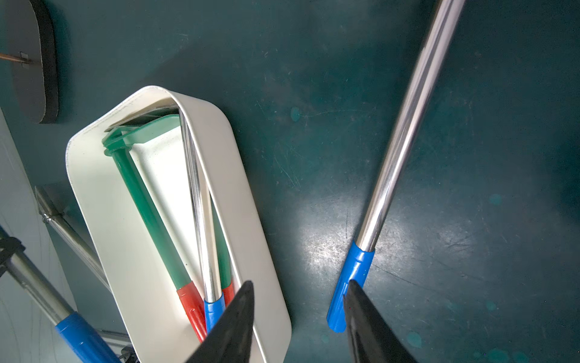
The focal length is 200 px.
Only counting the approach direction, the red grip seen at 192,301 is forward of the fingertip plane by 142 millimeters.
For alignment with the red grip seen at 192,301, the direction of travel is left.
